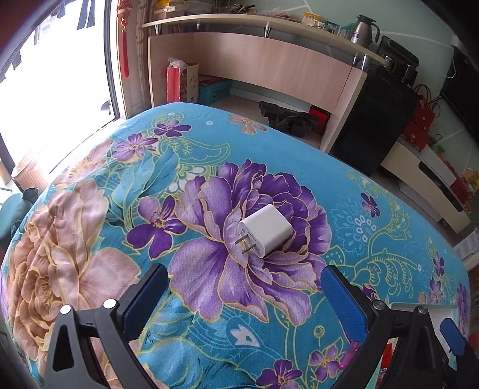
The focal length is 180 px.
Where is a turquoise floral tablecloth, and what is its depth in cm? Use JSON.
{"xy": [90, 239], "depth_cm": 15.3}
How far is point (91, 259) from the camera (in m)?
0.144
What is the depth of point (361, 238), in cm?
21.7
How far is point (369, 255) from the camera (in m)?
0.203
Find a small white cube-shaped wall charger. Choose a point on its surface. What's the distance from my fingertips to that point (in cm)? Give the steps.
Where the fingertips would meet: at (242, 258), depth: about 13.1 cm
Small white cube-shaped wall charger: at (265, 230), depth: about 18.1 cm
Forward = object depth - fingertip depth = 18.1 - 13.1 = 5.0 cm
Right of the fingertips: about 2.3 cm
Down from the fingertips: about -1.5 cm
Total distance = sqrt(forward^2 + right^2 + down^2) = sqrt(5.0^2 + 2.3^2 + (-1.5)^2) = 5.7 cm
